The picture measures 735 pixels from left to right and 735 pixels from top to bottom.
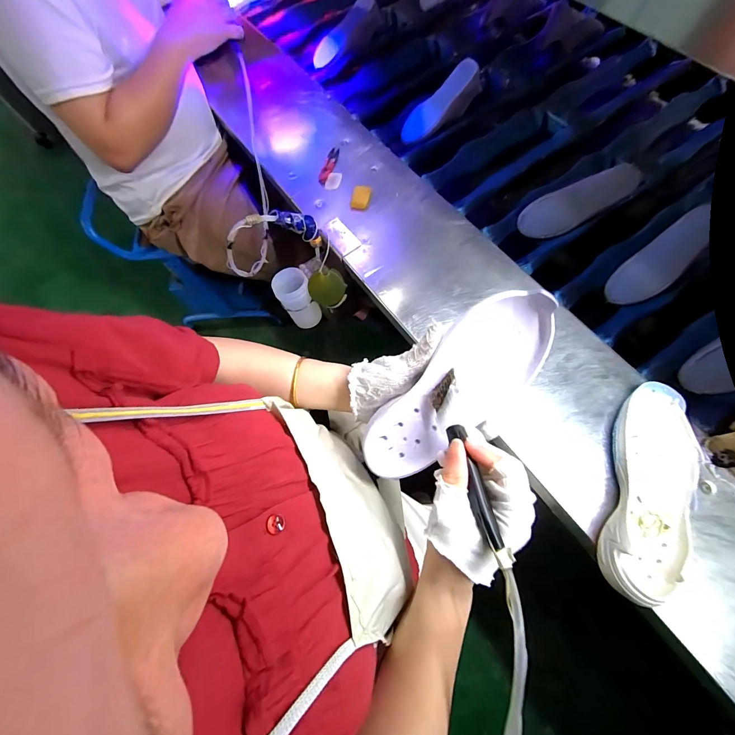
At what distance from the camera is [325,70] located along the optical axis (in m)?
0.935

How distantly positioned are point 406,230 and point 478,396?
445mm

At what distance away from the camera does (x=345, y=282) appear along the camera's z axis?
692 millimetres

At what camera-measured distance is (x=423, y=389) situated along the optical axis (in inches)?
13.22

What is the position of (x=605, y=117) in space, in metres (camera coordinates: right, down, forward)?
(0.562, -0.590, 0.793)

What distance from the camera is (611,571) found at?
0.406 m

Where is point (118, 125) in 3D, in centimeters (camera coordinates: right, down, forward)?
(-46.0, -44.7, 61.9)

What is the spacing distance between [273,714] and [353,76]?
3.997ft

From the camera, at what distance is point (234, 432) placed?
25.2cm

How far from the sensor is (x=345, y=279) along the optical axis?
0.693 metres

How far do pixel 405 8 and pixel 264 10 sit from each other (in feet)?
1.599

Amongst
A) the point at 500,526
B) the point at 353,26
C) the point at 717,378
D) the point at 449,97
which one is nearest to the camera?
the point at 500,526

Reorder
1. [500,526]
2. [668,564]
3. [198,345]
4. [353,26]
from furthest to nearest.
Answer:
[353,26] → [668,564] → [198,345] → [500,526]

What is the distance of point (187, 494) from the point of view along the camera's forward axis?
210 millimetres

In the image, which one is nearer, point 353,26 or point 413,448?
point 413,448

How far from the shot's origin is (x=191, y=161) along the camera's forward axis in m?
0.828

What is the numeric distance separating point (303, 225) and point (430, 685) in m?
0.607

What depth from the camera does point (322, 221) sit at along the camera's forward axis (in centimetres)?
68.9

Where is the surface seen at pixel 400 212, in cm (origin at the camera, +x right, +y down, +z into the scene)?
(6.7, -31.0, 67.1)

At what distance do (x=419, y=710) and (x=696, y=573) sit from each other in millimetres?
423

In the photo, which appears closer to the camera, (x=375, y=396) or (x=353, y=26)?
(x=375, y=396)

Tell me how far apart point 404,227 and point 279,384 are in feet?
1.447

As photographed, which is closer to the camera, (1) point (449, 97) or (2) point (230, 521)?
(2) point (230, 521)
